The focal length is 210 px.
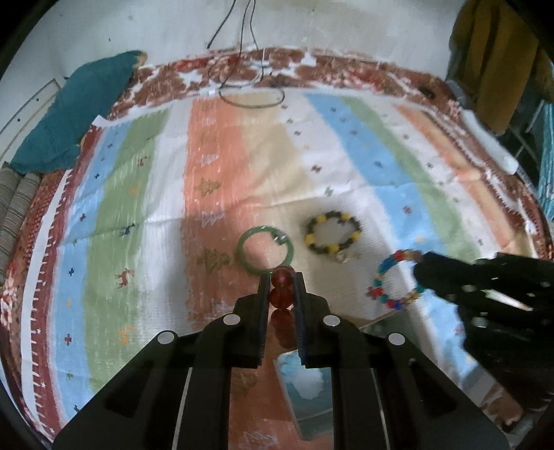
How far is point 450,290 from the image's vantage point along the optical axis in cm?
9.5

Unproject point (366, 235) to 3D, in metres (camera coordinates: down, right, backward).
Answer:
(0.010, 0.128, -0.300)

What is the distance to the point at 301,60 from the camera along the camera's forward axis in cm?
64.1

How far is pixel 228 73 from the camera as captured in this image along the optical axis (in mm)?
568

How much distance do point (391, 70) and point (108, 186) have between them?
3.887 feet

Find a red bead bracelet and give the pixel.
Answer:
[281,294]

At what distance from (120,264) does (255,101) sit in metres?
0.482

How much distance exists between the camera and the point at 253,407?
168 millimetres

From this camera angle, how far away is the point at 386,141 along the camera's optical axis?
1.480ft

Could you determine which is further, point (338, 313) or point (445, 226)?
point (445, 226)

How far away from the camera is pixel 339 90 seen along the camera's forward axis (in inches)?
23.18

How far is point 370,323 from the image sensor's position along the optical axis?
0.233 metres

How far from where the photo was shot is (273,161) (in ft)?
1.211

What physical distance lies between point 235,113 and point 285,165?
0.713 ft

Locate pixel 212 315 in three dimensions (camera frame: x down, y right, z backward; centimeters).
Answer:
(9.9, -7.8, -22.1)

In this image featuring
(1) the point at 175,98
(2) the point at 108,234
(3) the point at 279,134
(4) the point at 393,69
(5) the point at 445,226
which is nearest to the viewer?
(2) the point at 108,234

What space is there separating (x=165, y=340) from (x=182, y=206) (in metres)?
0.269

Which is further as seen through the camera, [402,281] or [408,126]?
[408,126]
